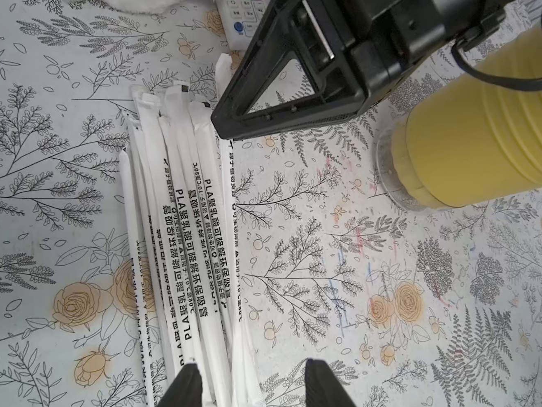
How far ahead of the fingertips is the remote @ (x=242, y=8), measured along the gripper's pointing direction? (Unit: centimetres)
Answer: 25.6 centimetres
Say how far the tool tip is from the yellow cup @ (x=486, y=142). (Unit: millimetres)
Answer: 231 millimetres
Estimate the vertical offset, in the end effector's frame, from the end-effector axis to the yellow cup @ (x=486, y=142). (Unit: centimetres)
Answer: up: 4.0 centimetres
